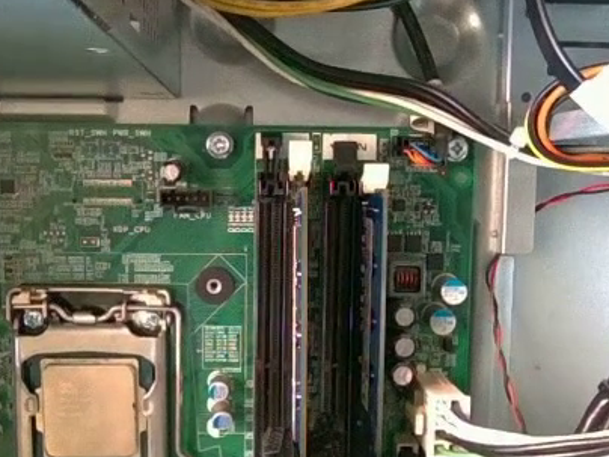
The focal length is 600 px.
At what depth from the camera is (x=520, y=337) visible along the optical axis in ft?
0.691

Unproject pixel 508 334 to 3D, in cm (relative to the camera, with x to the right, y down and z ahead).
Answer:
(6.8, 3.5, 20.6)

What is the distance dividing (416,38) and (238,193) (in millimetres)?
75

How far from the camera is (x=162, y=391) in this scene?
7.15 inches

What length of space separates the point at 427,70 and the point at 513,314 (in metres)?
0.088

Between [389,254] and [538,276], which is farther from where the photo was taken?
[538,276]

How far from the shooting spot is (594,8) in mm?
192

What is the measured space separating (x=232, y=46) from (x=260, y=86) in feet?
0.051

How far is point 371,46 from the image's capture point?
0.633ft

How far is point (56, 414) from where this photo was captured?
0.179 metres

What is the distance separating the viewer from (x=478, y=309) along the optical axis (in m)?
0.198

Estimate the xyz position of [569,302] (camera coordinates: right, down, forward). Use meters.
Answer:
(0.091, 0.025, 0.211)

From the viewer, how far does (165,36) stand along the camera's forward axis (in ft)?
0.509

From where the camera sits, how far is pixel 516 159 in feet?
0.638

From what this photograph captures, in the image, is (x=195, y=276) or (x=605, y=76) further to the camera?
(x=195, y=276)

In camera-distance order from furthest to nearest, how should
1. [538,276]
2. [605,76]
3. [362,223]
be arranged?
[538,276], [362,223], [605,76]

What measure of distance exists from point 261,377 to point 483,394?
0.076 m

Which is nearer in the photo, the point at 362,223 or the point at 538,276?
the point at 362,223

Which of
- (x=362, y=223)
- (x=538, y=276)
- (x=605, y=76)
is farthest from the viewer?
(x=538, y=276)

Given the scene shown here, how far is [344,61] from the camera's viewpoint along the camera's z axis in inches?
7.58

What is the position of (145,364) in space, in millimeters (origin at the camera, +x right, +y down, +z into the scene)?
(-49, 42, 181)

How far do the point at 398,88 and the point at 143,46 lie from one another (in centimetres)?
8.3
